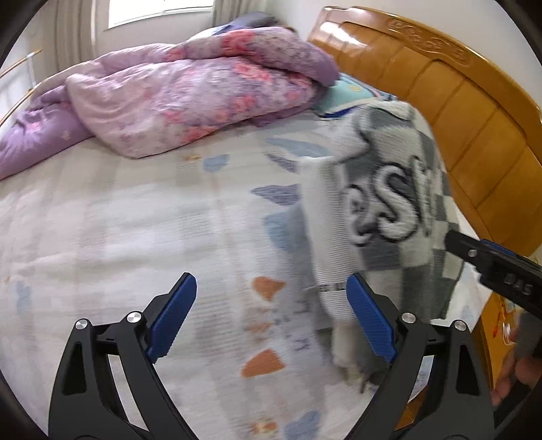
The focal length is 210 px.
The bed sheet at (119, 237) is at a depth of 26.8 cm.
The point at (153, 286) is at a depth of 24.2 cm.
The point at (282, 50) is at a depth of 45.4 cm.
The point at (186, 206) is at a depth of 32.8 cm.
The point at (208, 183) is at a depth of 36.6 cm.
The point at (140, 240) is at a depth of 27.5 cm.
